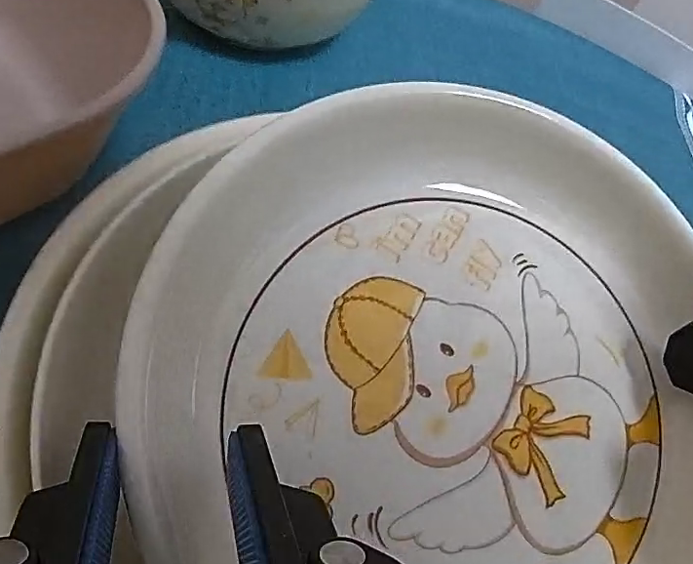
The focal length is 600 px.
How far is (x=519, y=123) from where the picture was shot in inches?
6.25

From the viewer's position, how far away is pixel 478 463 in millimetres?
140

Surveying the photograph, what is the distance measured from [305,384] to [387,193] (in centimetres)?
5.5

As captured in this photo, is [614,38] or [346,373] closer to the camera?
[346,373]

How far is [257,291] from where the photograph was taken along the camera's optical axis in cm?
13.6

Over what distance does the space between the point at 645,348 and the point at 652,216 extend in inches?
1.47

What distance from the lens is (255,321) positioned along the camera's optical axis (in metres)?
0.134

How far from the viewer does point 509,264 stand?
0.535 ft

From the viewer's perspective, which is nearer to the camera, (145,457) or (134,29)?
(145,457)

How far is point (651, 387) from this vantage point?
15.8 cm

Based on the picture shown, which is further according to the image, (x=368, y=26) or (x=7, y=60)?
(x=368, y=26)

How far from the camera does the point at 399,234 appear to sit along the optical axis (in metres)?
0.156

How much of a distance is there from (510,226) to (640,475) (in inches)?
3.14

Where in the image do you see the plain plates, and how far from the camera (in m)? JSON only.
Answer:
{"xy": [68, 318], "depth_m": 0.109}

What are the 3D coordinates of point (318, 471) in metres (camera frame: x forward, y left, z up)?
(0.128, 0.005, -0.042)

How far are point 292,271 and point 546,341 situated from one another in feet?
0.241

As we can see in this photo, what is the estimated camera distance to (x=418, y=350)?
14.7cm

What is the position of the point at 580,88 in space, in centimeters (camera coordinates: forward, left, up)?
(30.3, -13.6, 10.5)

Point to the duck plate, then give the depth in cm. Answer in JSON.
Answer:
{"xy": [448, 377], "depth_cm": 14.7}
